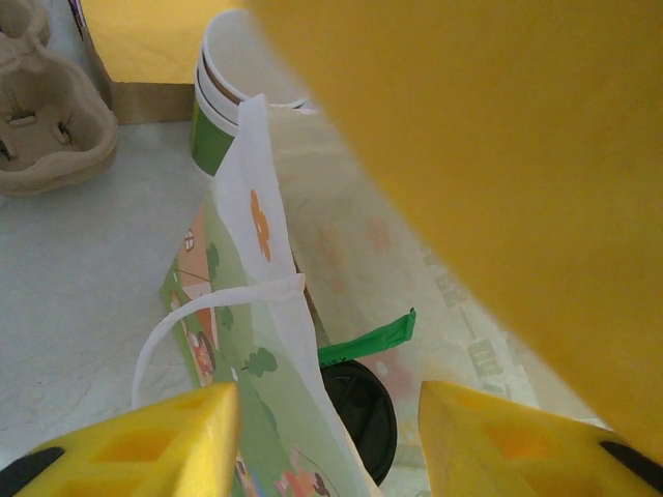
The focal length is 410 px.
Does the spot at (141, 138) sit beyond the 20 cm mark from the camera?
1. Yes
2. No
1
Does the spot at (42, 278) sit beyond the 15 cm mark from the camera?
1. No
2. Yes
2
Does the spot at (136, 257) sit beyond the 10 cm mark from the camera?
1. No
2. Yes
2
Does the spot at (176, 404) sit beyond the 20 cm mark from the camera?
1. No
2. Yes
1
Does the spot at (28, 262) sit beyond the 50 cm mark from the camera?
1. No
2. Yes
1
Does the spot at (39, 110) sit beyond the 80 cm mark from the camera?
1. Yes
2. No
2
